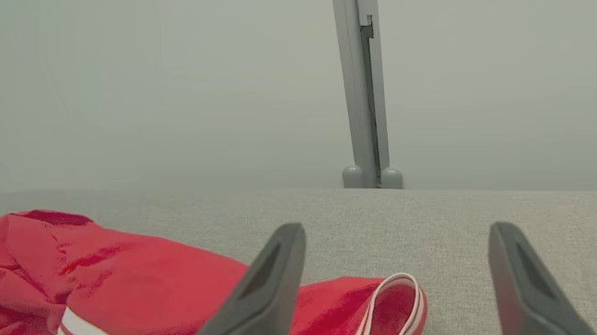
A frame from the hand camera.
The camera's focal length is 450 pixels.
Question: Give me the depth of the spot at (122, 334).
Answer: 28.6 centimeters

Question: How far is the spot at (473, 187) away from the spot at (79, 240)?
Answer: 61.9 centimeters

Question: So how far away from us is the spot at (159, 200) in this picture?
Answer: 56.8 centimeters

Question: Tell me how far it is between the spot at (159, 200) and the spot at (479, 321).
Answer: 40.2 centimeters

Question: The spot at (589, 36) vs the spot at (479, 321): is the first one farther from the camera? (yes/no)
Answer: yes

Question: How far away does the spot at (505, 270) sit from the point where this was shot?
Answer: 8.5 centimeters

Question: Find the distance between the spot at (505, 270) and the spot at (122, 334).
Answer: 26.0 centimeters

Question: What's the depth to the spot at (79, 240)?
Answer: 37.5 centimeters

